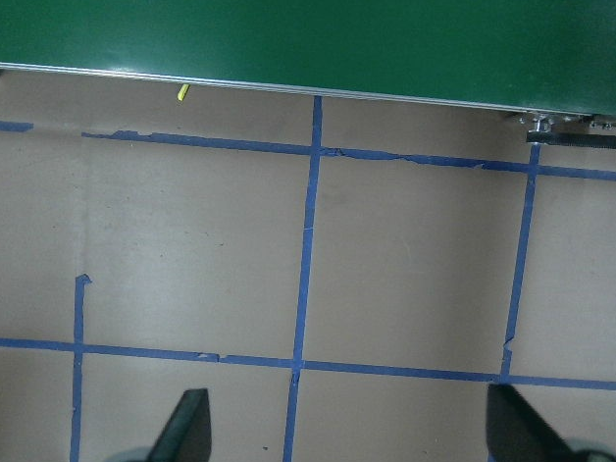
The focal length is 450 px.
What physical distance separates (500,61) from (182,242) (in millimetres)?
369

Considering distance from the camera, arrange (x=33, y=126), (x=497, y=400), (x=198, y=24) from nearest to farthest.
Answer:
(x=497, y=400) → (x=198, y=24) → (x=33, y=126)

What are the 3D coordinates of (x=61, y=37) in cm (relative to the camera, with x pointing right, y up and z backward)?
(-22.2, 17.4, -41.0)

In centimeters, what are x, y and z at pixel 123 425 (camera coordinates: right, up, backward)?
(-21.4, -22.5, -52.7)

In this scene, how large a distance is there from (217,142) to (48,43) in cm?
17.5

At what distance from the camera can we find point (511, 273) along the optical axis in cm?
50.8

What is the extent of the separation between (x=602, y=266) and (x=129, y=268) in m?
0.531

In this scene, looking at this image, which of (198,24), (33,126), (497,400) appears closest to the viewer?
(497,400)

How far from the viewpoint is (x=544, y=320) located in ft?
1.688

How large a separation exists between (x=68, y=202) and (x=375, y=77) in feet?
1.153

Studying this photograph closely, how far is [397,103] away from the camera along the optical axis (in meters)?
0.487

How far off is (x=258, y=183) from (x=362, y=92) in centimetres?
15.1

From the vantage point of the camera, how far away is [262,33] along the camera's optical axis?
1.357 feet

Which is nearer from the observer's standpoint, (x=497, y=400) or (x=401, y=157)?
(x=497, y=400)

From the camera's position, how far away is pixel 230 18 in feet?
1.353

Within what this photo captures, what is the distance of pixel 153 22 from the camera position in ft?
1.350

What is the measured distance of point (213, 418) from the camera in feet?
1.727

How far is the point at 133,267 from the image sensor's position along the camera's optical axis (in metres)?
0.507

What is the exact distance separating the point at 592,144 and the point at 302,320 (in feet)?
1.169

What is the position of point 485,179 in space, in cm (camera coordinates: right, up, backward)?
(19.4, 5.6, -49.6)

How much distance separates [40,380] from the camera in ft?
1.710

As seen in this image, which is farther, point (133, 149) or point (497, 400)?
point (133, 149)

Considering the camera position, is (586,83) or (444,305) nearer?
(586,83)
